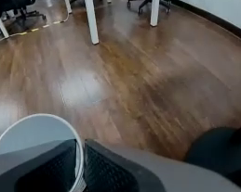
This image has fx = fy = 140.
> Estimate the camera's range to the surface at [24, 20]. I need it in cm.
142.8 cm.
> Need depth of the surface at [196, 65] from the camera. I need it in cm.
97.5 cm.
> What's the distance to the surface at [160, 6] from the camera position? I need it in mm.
1677 mm.
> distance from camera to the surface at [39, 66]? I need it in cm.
98.6 cm.
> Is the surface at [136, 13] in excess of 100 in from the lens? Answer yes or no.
No.
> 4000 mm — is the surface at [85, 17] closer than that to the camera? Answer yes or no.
Yes.
